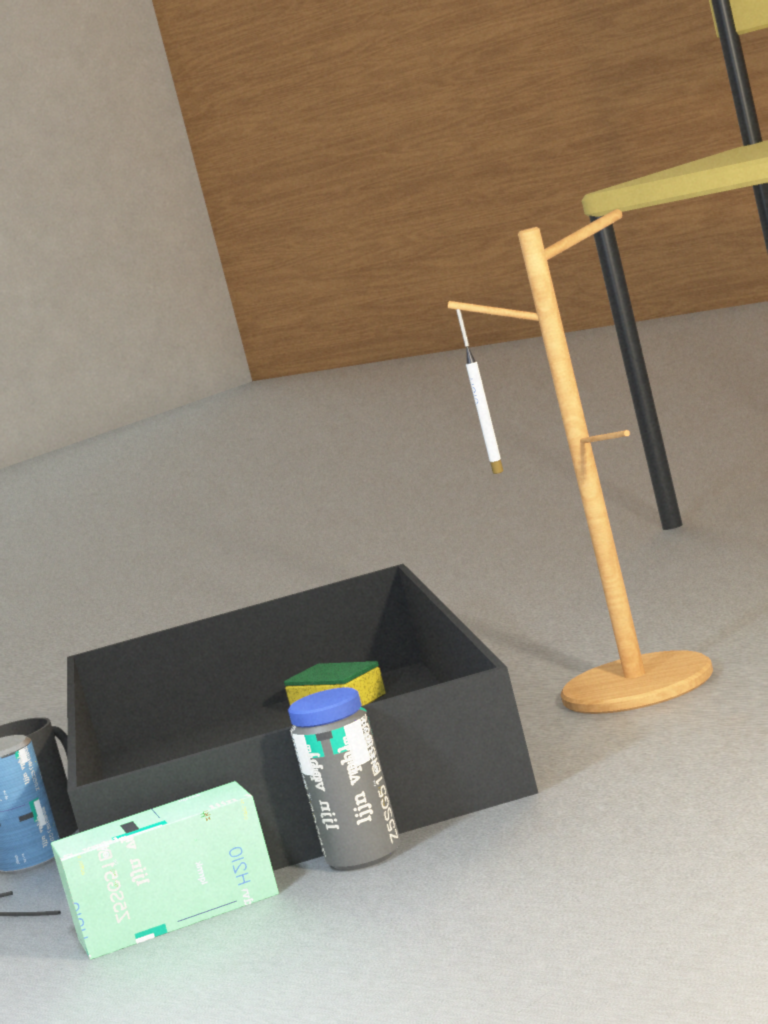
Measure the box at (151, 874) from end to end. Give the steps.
Real size: about 17.2 cm
Opposite edges: (68, 902), (263, 837)
Apparent size = sqrt((263 - 68)^2 + (902 - 837)^2) = 206 px
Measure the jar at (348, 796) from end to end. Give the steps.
Real size: about 15.4 cm
Opposite edges: (320, 692), (367, 866)
Apparent size = sqrt((367 - 320)^2 + (866 - 692)^2) = 180 px
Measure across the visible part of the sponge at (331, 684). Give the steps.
Real size: about 10.9 cm
Opposite edges: (286, 686), (382, 682)
Apparent size = sqrt((382 - 286)^2 + (686 - 682)^2) = 96 px
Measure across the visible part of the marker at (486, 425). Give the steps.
Real size: about 13.0 cm
Opposite edges: (467, 346), (498, 472)
Apparent size = sqrt((498 - 467)^2 + (472 - 346)^2) = 130 px
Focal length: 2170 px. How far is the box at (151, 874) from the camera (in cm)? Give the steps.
Distance = focal length * real size / apparent size = 2170 * 17.2 / 206 = 181.2 cm
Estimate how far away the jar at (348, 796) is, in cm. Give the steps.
Distance = focal length * real size / apparent size = 2170 * 15.4 / 180 = 185.7 cm
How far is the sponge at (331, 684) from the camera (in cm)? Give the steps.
Distance = focal length * real size / apparent size = 2170 * 10.9 / 96 = 246.4 cm
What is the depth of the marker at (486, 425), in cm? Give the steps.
Distance = focal length * real size / apparent size = 2170 * 13.0 / 130 = 217.0 cm
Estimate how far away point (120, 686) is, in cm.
247.3
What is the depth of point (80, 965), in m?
1.798
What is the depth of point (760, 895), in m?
1.577
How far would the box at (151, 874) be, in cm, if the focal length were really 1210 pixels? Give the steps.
Distance = focal length * real size / apparent size = 1210 * 17.2 / 206 = 101.0 cm
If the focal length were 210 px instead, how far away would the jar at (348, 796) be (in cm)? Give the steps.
Distance = focal length * real size / apparent size = 210 * 15.4 / 180 = 18.0 cm
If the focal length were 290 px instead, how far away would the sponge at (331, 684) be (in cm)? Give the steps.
Distance = focal length * real size / apparent size = 290 * 10.9 / 96 = 32.9 cm
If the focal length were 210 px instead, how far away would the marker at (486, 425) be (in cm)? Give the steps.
Distance = focal length * real size / apparent size = 210 * 13.0 / 130 = 21.0 cm
